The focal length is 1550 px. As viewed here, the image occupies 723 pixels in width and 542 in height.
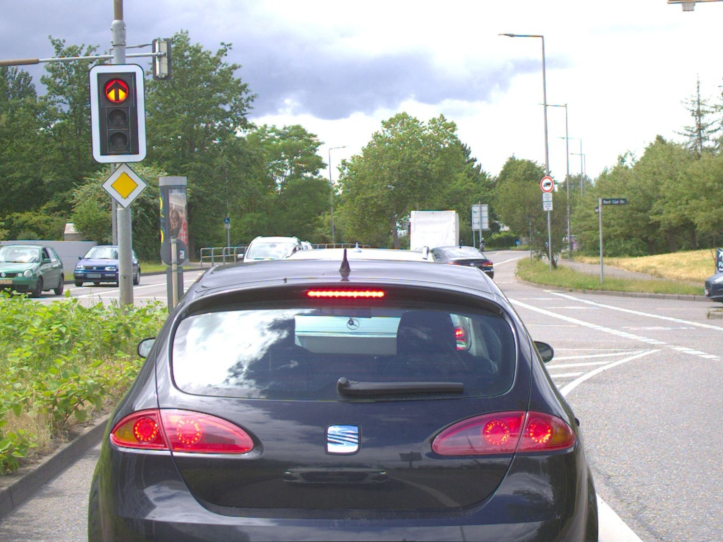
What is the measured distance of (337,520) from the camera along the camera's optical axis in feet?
15.6

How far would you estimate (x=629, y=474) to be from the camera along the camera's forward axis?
34.1ft

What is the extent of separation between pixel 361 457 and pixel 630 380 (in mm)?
13253

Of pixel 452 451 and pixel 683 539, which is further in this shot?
pixel 683 539

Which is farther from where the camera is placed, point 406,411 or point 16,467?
point 16,467

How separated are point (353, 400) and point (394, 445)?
0.67 meters

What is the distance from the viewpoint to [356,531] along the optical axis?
4.76 meters

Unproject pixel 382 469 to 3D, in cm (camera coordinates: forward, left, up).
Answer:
(477, -7, -61)

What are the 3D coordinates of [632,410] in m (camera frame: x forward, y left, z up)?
(14.54, -2.54, -1.30)

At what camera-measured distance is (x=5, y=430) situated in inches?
361

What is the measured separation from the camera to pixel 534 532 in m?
4.82

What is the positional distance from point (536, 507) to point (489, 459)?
0.21 metres

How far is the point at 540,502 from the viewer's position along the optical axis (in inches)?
193

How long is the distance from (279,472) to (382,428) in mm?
350

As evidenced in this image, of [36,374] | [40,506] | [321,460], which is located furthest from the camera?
[36,374]

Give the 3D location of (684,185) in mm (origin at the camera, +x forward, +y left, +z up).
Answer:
(79568, -16577, 4373)

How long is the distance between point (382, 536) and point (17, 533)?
3.82m

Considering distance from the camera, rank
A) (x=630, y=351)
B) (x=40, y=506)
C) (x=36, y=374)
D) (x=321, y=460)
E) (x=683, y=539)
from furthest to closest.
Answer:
1. (x=630, y=351)
2. (x=36, y=374)
3. (x=40, y=506)
4. (x=683, y=539)
5. (x=321, y=460)

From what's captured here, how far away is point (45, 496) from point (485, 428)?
16.1 feet

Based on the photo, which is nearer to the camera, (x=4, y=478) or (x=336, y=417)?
(x=336, y=417)

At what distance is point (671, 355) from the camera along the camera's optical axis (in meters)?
21.1

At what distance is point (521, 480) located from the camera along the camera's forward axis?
4886mm

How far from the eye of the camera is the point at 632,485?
996cm
